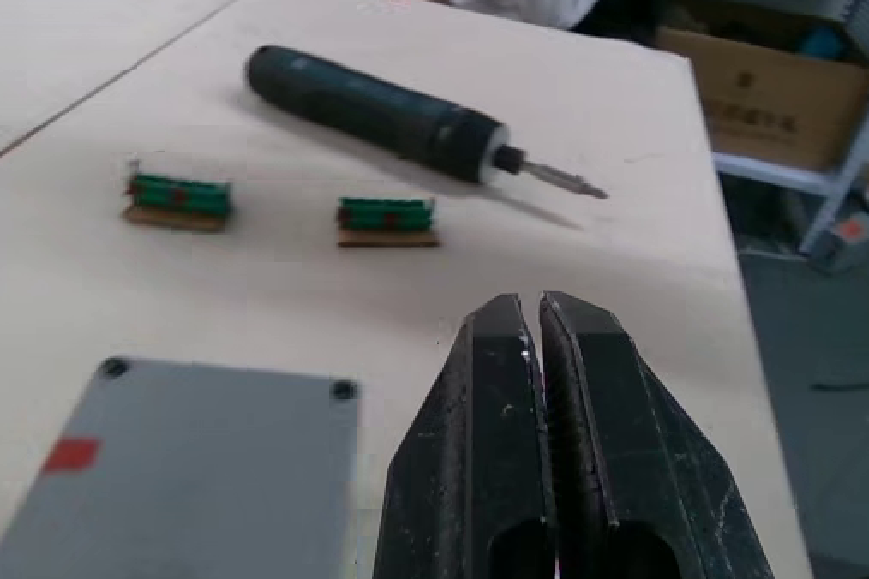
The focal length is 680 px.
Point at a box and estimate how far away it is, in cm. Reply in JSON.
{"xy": [175, 511], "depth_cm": 15.5}
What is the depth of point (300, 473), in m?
0.169
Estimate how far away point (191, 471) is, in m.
0.164
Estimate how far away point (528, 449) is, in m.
0.064
